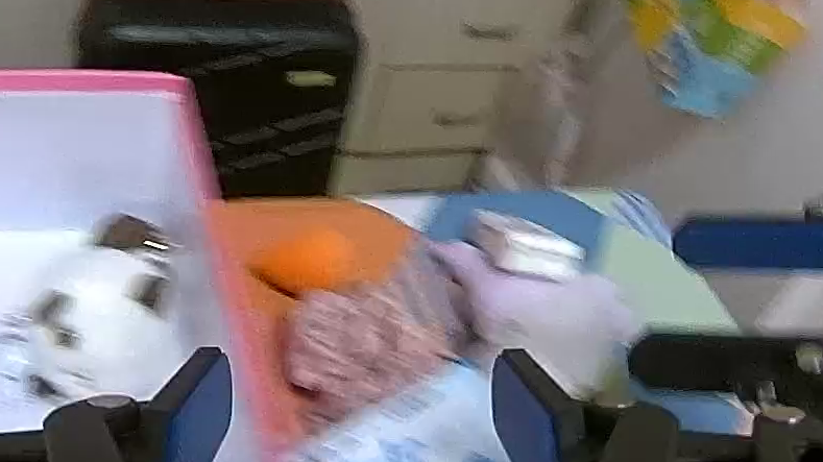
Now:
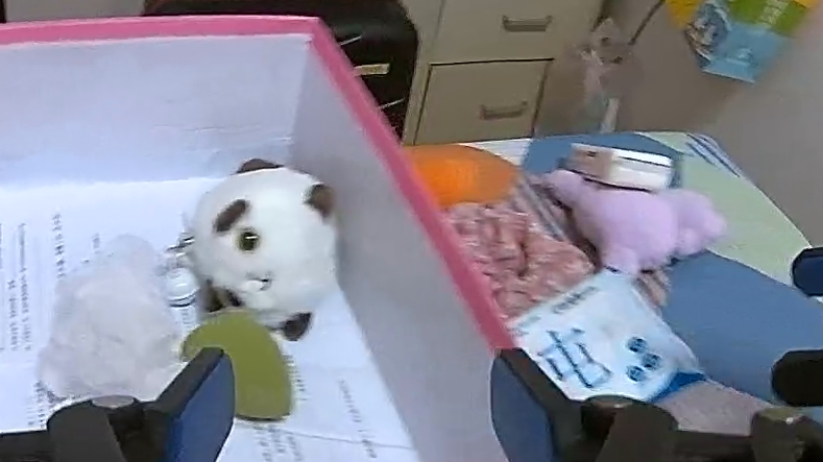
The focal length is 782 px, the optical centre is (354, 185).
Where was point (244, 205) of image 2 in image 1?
[62, 300]
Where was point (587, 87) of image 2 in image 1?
[550, 101]
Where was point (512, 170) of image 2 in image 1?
[407, 236]
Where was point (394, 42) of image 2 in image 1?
[338, 52]
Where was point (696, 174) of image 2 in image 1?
[620, 247]
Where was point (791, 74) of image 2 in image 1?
[758, 114]
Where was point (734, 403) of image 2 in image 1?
out of view
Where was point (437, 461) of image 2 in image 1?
out of view
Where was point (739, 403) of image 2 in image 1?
out of view
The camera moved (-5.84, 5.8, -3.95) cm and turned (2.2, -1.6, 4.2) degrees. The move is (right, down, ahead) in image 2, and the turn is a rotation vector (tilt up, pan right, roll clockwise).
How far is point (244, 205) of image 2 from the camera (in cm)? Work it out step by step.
In image 1: (62, 300)
Lens distortion: too large to triangulate
Depth ≈ 34.7 cm
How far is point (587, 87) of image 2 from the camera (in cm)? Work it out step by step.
In image 1: (550, 101)
Lens distortion: too large to triangulate
Depth ≈ 136.6 cm
